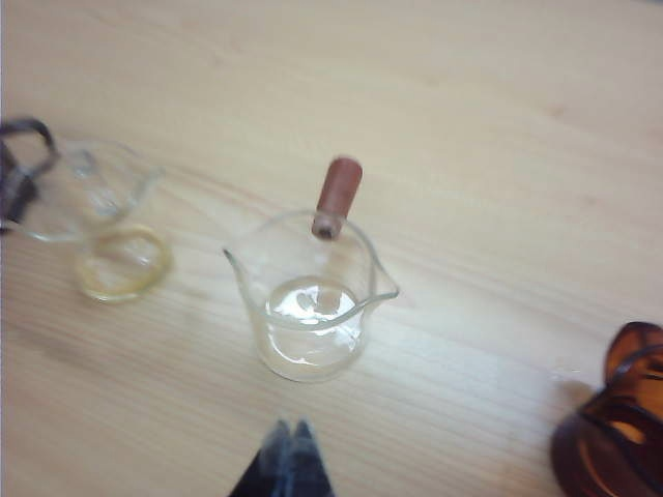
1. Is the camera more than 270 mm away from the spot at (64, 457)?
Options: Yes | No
No
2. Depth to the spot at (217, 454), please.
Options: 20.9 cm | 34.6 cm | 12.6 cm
20.9 cm
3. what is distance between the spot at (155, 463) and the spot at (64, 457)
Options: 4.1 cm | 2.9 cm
4.1 cm
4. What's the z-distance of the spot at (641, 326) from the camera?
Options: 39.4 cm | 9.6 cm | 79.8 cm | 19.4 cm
19.4 cm
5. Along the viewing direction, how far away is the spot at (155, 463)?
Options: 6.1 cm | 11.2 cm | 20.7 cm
20.7 cm
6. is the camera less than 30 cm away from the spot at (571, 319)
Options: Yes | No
Yes
